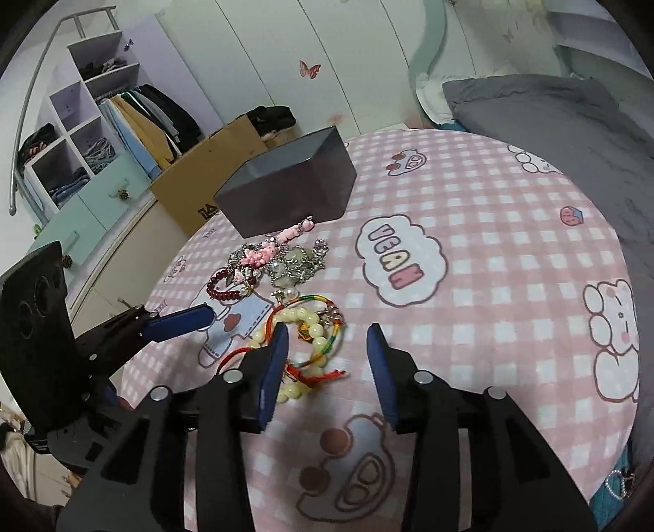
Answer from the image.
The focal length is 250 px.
Operator: I want the one farther from the camera, pixel [147, 314] or pixel [233, 293].
(a) pixel [233, 293]
(b) pixel [147, 314]
Robot: (a) pixel [233, 293]
Operator: Is pixel [320, 454] out past 2.2 in from the camera?
(a) No
(b) Yes
Robot: (b) Yes
Operator: between pixel [251, 176] and pixel [311, 101] which is further from camera
(a) pixel [251, 176]
(b) pixel [311, 101]
Robot: (b) pixel [311, 101]
